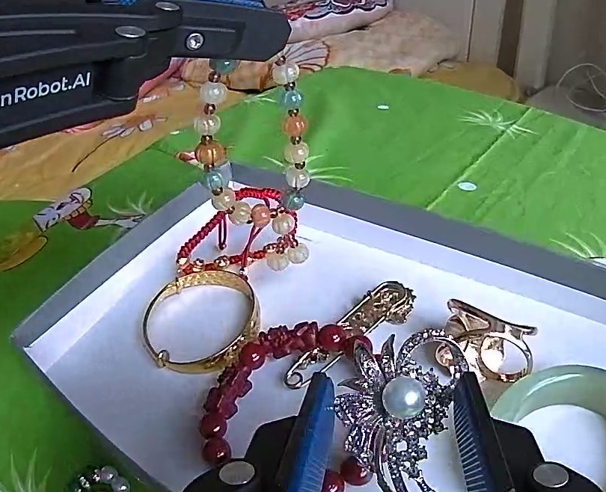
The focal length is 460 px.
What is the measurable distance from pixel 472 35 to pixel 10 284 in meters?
1.131

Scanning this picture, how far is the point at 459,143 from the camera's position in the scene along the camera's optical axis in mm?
359

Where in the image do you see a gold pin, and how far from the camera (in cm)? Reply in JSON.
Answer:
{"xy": [376, 304], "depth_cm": 20.7}

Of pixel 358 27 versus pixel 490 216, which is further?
pixel 358 27

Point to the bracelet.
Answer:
(252, 154)

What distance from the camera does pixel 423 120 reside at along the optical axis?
0.401 meters

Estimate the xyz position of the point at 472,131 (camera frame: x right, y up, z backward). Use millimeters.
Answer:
(145, 102, -377)

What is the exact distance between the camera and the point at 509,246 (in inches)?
8.09

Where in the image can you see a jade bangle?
[597,428]

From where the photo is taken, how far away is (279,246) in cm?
24.5

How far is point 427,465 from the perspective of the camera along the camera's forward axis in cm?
15.1

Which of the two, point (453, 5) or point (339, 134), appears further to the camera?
point (453, 5)

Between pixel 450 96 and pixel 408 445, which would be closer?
pixel 408 445

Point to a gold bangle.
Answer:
(200, 322)

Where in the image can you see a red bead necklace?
(271,371)

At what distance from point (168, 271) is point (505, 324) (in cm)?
18.0

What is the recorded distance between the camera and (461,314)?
0.607 ft

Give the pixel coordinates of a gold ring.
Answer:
(483, 342)

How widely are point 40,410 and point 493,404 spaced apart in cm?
21.1

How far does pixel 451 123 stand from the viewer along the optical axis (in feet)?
1.295

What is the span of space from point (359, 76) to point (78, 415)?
1.532ft

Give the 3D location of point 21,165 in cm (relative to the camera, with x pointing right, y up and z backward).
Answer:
(-64.3, 18.5, -88.9)

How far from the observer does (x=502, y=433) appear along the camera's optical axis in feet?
0.288
